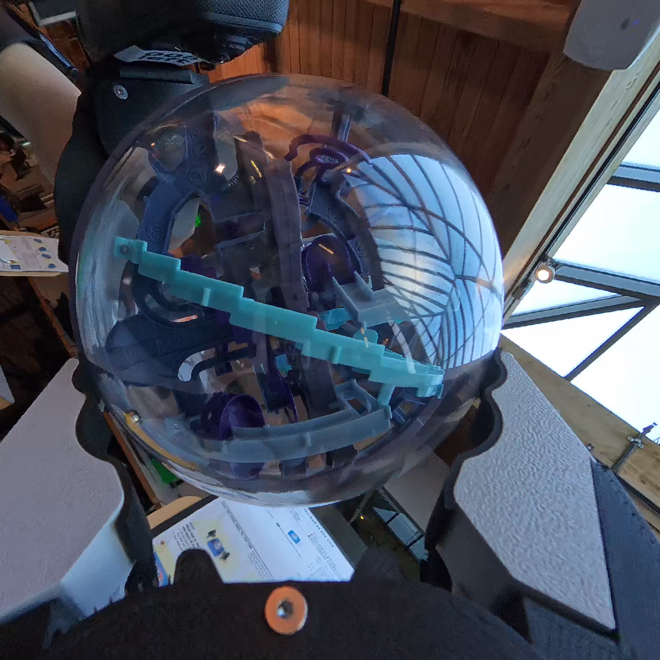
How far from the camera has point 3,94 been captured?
0.201 m

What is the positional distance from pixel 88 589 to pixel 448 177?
128 millimetres

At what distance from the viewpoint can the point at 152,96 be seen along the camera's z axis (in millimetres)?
172

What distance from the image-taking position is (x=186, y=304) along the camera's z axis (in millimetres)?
99

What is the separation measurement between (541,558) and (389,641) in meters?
0.032

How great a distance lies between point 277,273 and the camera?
0.100m

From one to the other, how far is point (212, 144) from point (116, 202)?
3.3 cm

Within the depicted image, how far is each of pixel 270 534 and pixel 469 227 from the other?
0.691 metres

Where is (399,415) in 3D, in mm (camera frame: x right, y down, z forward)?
(20, 26, 106)

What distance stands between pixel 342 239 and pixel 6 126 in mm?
259

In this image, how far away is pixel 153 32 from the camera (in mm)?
123

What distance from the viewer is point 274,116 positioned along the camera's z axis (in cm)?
10.9

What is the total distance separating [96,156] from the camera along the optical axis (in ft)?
0.523

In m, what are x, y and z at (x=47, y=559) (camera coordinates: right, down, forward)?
(-0.047, 0.038, 0.052)

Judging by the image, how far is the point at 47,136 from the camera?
201 mm

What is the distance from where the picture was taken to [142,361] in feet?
0.326

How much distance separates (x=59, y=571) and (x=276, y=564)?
0.665 m

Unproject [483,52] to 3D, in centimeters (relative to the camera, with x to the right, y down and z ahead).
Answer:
(80.2, -147.3, 217.9)
